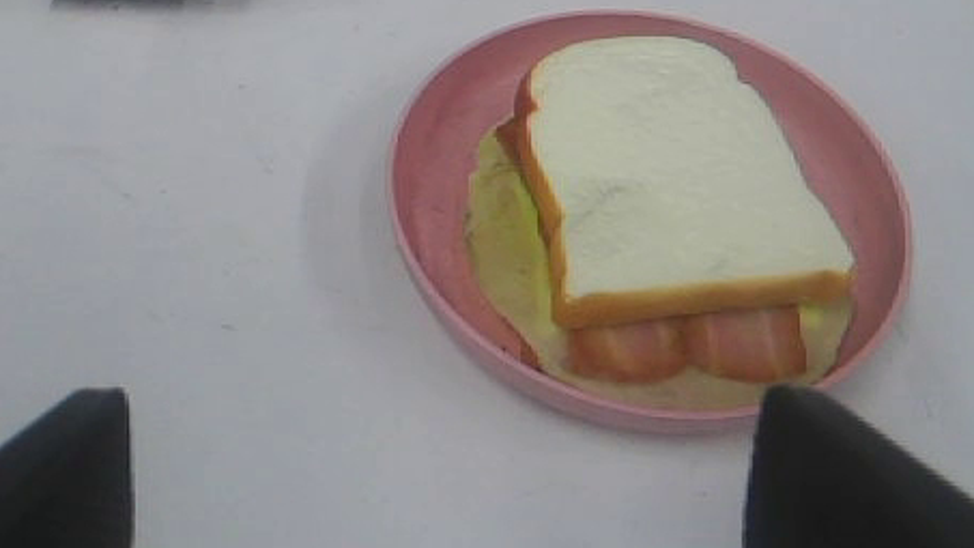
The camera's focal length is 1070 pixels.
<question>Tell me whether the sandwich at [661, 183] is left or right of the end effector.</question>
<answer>Right.</answer>
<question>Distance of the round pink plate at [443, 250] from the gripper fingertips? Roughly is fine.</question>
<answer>31 centimetres.</answer>
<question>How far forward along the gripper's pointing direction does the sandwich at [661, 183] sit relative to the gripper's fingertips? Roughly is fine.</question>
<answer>27 centimetres.</answer>
